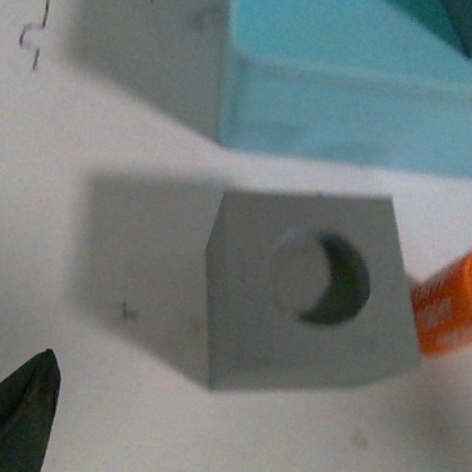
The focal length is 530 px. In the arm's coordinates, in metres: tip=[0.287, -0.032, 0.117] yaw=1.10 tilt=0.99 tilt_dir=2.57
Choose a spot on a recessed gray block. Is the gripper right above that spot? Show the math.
Recessed gray block: at (309, 292)
Where the gripper would land: (164, 452)
Gap right in the image ~ 0.062 m
Gap up in the image ~ 0.071 m
Image right, in the arm's axes = (cos(yaw), sin(yaw)) = (cos(1.10), sin(1.10)) = (0.454, 0.891)
Image up, in the arm's axes = (-sin(yaw), cos(yaw)) = (-0.891, 0.454)
Move = gap right * image right + gap up * image up = 0.062 * (0.454, 0.891) + 0.071 * (-0.891, 0.454) = (-0.035, 0.087) m
Goal = tip + move = (0.287, -0.032) + (-0.035, 0.087) = (0.252, 0.055) m
Distance to move = sqrt((-0.035)**2 + 0.087**2) = 0.094 m
Lined up (within 0.02 m)? 0.094 >= 0.02, so no
